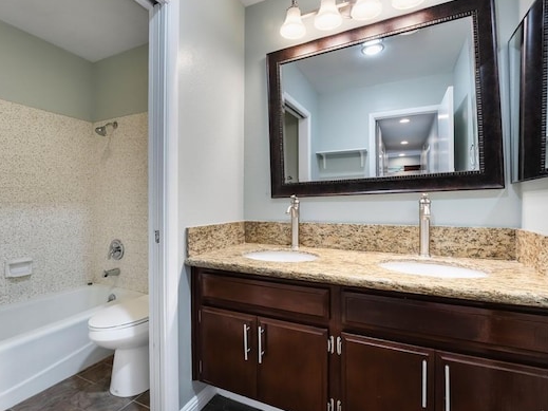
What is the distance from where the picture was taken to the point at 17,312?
6.33ft

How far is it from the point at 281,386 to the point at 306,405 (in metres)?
0.12

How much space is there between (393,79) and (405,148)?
0.38 meters

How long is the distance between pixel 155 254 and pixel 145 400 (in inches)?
36.3

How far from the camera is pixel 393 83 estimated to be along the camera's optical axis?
1497 mm

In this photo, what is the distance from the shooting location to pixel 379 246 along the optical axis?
4.96 ft

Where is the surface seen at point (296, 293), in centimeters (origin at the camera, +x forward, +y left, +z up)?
(117, -9, -36)

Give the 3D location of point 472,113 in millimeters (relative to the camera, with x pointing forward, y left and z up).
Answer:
(1344, -946, 440)

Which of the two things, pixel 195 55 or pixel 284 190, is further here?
pixel 284 190

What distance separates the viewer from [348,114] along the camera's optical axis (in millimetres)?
1594

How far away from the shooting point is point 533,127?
1.08 meters

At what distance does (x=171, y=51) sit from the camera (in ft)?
4.12

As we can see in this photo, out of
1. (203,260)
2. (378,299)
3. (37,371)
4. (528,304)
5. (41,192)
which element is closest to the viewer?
(528,304)

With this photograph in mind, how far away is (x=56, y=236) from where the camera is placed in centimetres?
218

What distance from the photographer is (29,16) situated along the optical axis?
1.80 meters

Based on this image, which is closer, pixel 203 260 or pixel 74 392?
pixel 203 260

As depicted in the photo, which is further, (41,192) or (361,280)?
(41,192)

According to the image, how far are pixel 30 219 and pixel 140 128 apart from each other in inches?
41.9

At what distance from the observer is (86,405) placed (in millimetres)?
1502

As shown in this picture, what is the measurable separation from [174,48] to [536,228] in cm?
172

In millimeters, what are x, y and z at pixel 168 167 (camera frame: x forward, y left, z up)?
(1253, 488, 176)

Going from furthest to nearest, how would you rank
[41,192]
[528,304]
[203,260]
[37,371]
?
[41,192]
[37,371]
[203,260]
[528,304]

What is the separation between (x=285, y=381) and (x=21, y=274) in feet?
6.72
